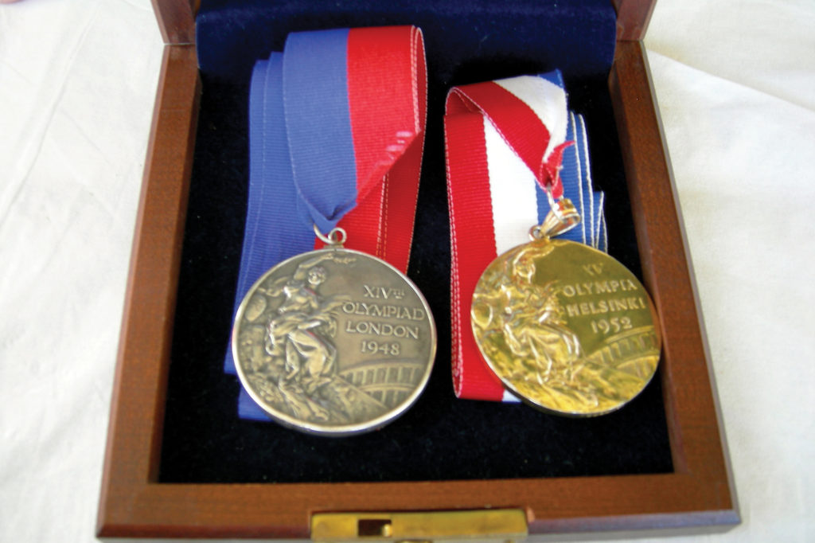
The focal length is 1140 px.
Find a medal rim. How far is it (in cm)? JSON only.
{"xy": [347, 427], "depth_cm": 28.8}
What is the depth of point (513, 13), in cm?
34.0
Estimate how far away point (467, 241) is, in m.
0.326
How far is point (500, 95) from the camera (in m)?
0.339
